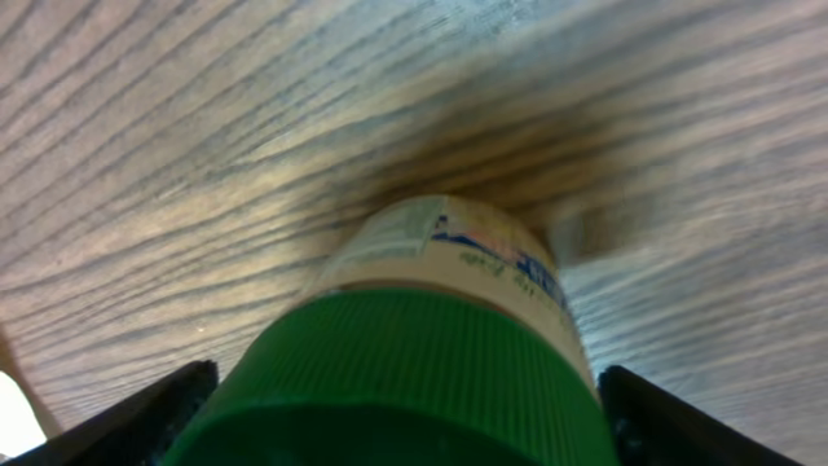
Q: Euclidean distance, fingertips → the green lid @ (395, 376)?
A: 44 millimetres
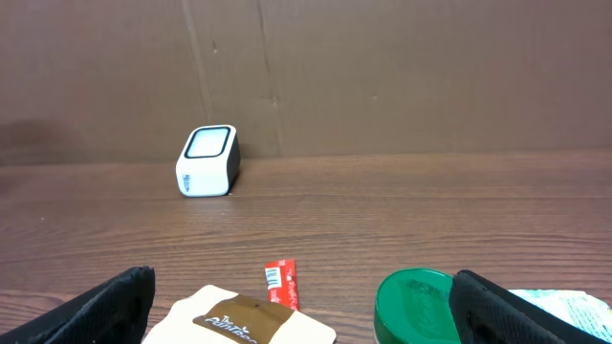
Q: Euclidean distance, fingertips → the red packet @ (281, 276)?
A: 257 millimetres
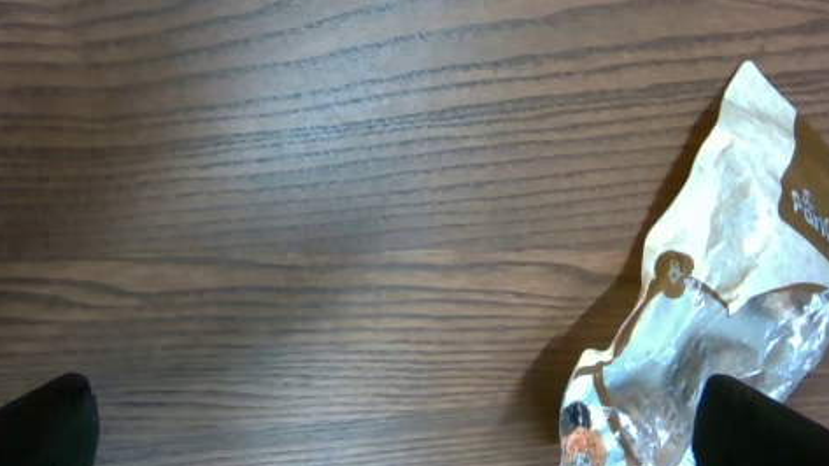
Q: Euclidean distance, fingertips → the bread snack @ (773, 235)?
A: 248 millimetres
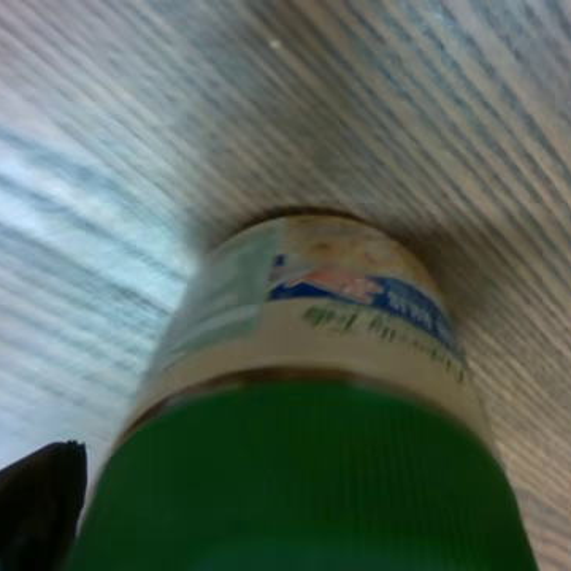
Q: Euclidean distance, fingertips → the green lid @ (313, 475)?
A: 34 millimetres
